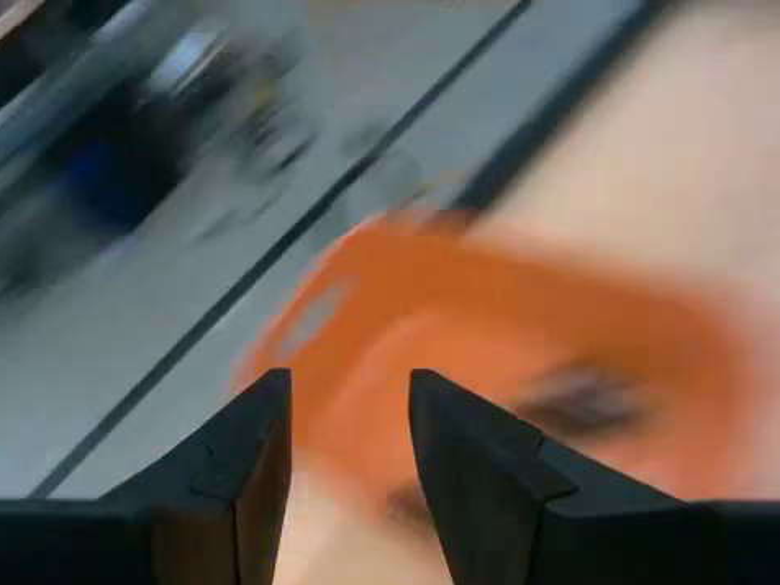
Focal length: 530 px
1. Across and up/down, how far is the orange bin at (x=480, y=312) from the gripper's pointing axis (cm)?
right by 8.7 centimeters and down by 5.6 centimeters
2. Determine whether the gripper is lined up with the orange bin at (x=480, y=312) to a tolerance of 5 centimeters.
no
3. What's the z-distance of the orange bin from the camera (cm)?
30.9 centimeters
